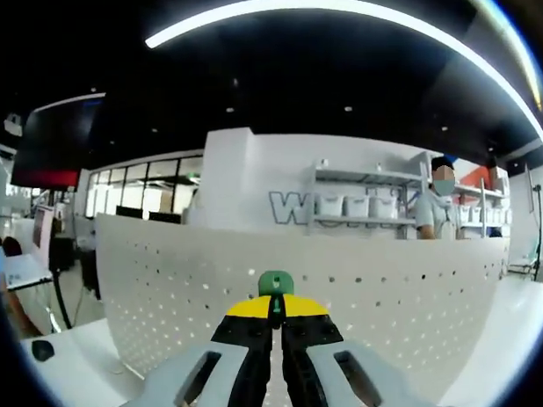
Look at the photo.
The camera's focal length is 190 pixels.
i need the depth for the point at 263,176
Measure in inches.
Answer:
Its depth is about 111.5 in.
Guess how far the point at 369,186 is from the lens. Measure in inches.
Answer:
Roughly 97.0 in from the viewpoint.
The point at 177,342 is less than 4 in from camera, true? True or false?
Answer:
False
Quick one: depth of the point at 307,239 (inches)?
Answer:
It's about 6.5 in away.
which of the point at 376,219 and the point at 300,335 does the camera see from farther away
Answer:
It would be the point at 376,219.
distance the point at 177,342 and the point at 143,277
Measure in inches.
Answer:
It's about 4.1 in.
